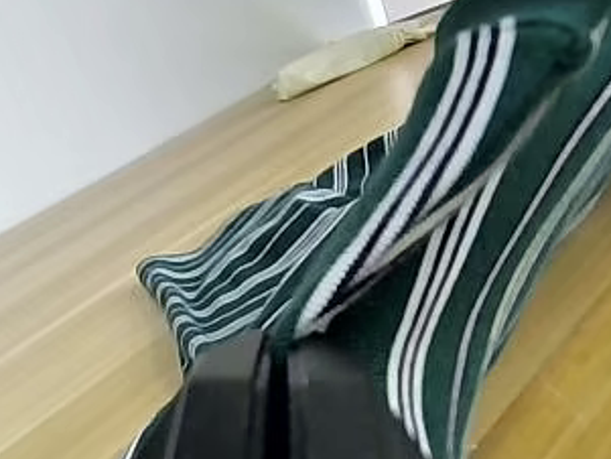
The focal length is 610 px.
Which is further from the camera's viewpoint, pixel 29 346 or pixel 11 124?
pixel 11 124

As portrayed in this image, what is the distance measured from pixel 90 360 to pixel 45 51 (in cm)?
54.9

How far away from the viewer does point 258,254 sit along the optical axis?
332mm

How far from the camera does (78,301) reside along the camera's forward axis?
0.42m

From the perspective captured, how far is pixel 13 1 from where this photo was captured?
72.1 centimetres

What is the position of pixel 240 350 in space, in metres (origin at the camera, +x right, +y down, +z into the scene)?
(-0.009, 0.017, 0.083)

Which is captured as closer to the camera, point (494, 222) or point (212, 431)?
point (212, 431)

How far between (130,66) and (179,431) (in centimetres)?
82.0

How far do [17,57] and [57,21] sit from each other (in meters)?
0.07

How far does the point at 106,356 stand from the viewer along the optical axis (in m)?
0.32

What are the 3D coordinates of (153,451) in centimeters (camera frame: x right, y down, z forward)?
(-1.6, 2.4, 6.4)

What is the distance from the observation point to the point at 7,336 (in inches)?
16.18

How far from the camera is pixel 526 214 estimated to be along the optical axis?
0.406 ft

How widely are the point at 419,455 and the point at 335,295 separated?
3.4cm

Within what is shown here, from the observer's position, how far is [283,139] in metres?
0.65

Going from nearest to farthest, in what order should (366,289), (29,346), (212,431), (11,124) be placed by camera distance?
(212,431), (366,289), (29,346), (11,124)

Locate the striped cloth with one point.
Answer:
(484, 195)

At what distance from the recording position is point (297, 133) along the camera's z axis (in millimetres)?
660
